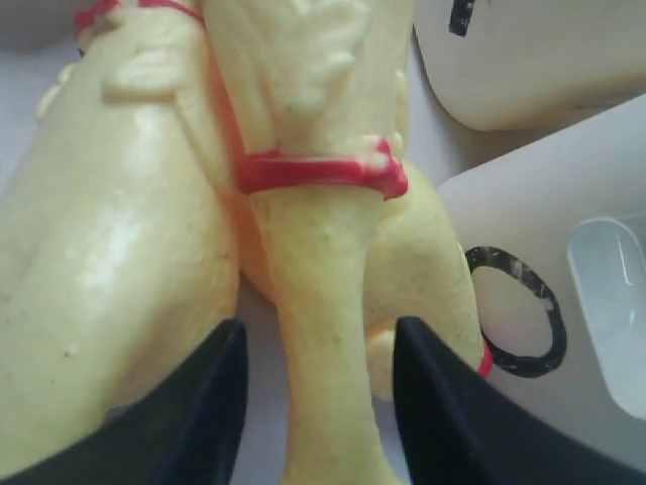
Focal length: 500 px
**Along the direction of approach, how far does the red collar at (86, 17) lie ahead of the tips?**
approx. 3.3 in

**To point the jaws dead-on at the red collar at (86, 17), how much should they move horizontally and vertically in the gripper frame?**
left 3.2 in; up 3.1 in

